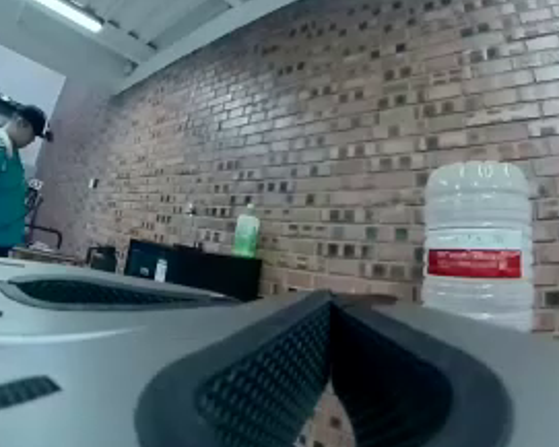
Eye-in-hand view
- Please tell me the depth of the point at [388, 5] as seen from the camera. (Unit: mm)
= 1057
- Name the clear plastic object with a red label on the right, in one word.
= Jug
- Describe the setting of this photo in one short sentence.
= It is an indoor space with a patterned brick wall and a white ceiling with a light.
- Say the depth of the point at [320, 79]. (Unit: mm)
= 1247
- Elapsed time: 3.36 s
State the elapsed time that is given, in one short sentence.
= The elapsed time is 3.36 s.
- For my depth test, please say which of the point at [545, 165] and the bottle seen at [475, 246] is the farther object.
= point at [545, 165]
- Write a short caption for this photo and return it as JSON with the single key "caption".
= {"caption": "A gripper's view of a brick-walled room with a person in a dark cap at the left"}
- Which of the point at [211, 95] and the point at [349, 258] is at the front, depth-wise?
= point at [349, 258]
